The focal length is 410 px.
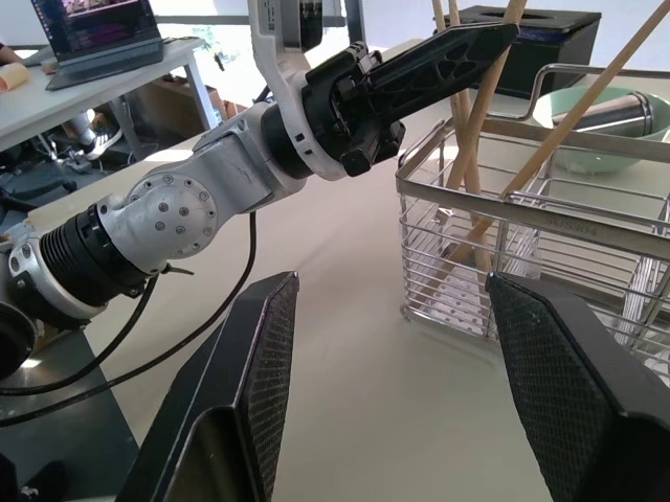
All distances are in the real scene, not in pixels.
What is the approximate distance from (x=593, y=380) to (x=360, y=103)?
0.186 m

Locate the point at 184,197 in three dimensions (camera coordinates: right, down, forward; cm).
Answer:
(-8.5, -3.1, 23.8)

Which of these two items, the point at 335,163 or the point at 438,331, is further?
the point at 438,331

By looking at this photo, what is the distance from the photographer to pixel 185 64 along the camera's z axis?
1.277m

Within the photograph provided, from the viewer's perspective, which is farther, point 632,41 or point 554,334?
point 632,41

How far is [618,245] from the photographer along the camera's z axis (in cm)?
18.5

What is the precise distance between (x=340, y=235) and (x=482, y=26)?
0.858 feet

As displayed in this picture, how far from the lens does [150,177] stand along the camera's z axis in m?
0.241

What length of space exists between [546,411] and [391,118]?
7.16 inches

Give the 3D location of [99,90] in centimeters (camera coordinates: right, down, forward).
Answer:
(-60.9, -42.2, 106.7)

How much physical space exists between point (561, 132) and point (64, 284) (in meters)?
0.300

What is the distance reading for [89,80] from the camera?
112.8 centimetres

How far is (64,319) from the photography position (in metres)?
0.254

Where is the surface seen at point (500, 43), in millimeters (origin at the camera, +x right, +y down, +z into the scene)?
(78, -96, 188)

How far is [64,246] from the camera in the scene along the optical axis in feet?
0.794

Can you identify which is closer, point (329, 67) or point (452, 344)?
point (329, 67)

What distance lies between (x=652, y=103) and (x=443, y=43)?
38.0 centimetres

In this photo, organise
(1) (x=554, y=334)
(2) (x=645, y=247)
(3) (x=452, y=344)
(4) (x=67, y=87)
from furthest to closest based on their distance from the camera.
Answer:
(4) (x=67, y=87) > (3) (x=452, y=344) > (2) (x=645, y=247) > (1) (x=554, y=334)

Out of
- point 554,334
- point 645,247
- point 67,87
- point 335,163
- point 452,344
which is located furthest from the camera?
point 67,87

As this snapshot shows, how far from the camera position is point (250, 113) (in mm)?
238

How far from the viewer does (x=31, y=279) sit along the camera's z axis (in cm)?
23.8

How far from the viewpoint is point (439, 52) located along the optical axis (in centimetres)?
19.6

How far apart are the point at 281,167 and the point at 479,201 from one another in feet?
0.381
